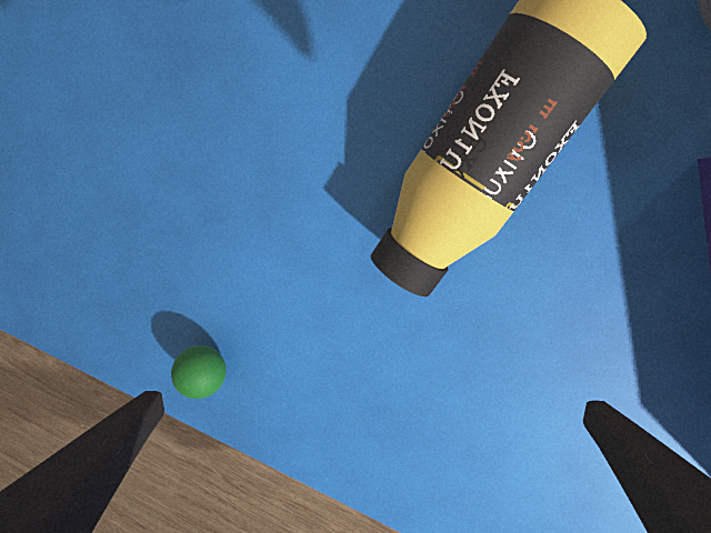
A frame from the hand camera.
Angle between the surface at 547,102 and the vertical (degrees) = 70
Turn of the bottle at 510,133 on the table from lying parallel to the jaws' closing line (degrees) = 57
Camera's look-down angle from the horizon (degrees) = 70
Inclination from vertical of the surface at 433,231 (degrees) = 69
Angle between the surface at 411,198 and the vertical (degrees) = 45
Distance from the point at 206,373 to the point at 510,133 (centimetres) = 17.8
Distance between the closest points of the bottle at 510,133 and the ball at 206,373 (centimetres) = 10.4
